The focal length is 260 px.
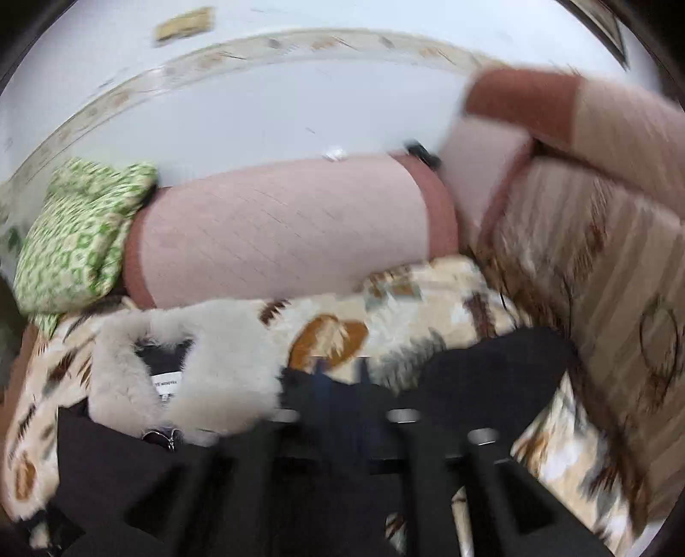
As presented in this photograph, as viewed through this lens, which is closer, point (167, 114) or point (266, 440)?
point (266, 440)

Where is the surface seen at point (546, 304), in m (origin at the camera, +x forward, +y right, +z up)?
(0.386, 0.397, -0.019)

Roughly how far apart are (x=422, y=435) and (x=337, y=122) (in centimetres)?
74.3

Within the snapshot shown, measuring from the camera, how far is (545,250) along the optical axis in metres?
0.393

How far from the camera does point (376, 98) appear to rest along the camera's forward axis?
0.575 metres

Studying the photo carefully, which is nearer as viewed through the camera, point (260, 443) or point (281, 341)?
point (260, 443)

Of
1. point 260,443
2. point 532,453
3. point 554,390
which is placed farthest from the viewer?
point 554,390

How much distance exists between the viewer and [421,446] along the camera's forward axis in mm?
69

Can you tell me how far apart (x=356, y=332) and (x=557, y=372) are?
0.345 meters

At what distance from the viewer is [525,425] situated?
0.256 metres

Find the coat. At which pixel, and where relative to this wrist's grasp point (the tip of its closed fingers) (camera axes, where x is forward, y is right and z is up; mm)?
(492,364), offset (171, 207, -57)

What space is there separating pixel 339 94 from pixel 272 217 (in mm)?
416

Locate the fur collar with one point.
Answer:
[214,364]

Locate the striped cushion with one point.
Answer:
(600, 257)

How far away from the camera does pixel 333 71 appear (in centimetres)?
51.2

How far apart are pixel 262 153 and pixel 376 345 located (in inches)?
22.90

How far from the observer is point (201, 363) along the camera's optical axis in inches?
11.86

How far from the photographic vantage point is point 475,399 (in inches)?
10.29

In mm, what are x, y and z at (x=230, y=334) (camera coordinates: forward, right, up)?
(325, -143, -52)

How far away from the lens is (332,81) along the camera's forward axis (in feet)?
1.742
